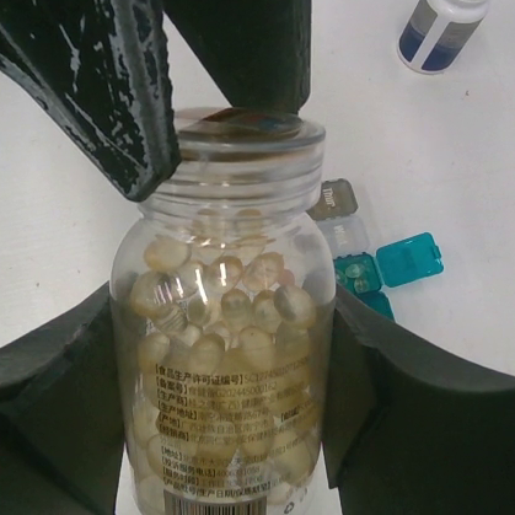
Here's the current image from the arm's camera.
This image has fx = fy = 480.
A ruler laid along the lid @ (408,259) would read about 4 cm.
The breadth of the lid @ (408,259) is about 3 cm.
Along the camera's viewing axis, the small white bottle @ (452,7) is 36 cm out.
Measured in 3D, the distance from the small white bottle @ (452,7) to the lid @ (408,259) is 20 cm.
